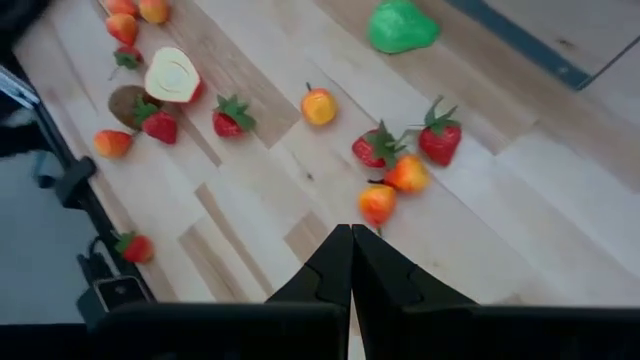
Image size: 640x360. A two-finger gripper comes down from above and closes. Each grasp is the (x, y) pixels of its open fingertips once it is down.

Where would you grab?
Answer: [[214, 105], [267, 132]]

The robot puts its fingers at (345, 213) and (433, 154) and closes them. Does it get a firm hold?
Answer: No

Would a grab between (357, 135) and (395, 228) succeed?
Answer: Yes

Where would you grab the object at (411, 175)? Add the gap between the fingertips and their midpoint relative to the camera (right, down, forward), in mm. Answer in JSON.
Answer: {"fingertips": [[355, 131], [409, 220]], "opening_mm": 88, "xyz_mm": [50, -5, 271]}

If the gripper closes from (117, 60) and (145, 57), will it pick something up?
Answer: Yes

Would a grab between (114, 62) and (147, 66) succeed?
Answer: Yes

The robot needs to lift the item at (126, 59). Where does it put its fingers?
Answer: [[109, 77], [152, 44]]

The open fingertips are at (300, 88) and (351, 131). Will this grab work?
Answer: Yes

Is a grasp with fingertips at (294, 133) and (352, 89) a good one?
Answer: Yes

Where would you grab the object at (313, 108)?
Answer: [[300, 128], [345, 94]]

